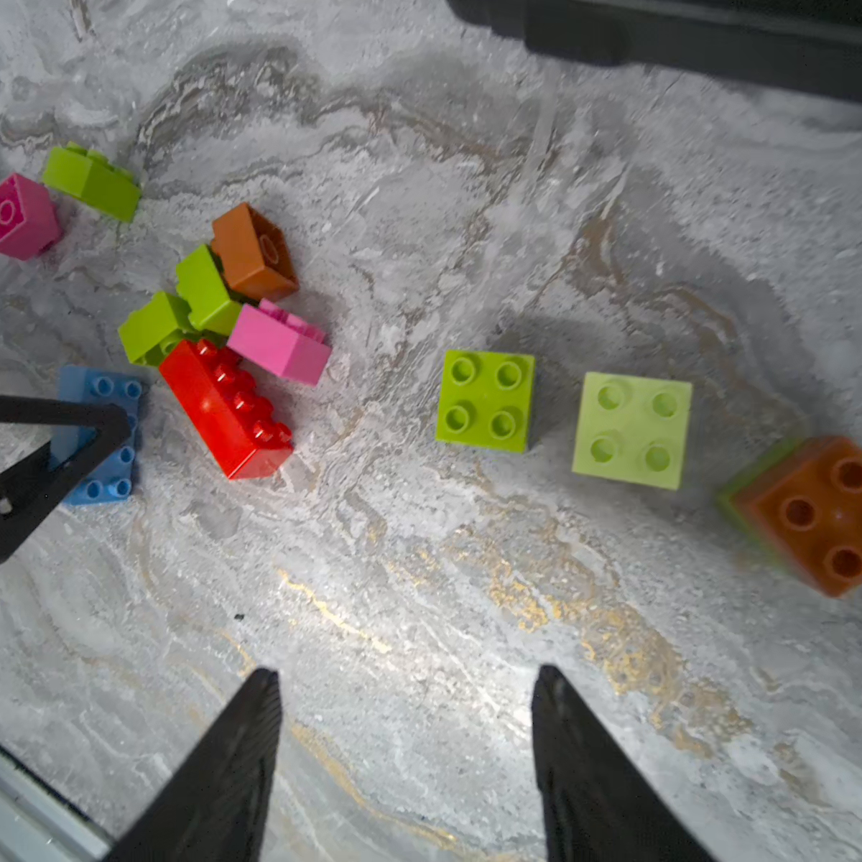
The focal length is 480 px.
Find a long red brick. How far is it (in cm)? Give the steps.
Location: (225, 407)
Edges: (180, 343), (272, 473)
Apparent span = √((272 - 180)² + (473 - 343)²) = 159 px
Real span ≈ 6.8 cm
Depth = focal length × real span / apparent span = 480 × 6.8 / 159 = 20.5 cm
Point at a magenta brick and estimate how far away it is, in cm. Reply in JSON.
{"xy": [21, 213], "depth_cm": 27.2}
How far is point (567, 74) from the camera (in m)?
0.204
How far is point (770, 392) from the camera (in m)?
0.176
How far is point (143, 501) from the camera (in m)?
0.259
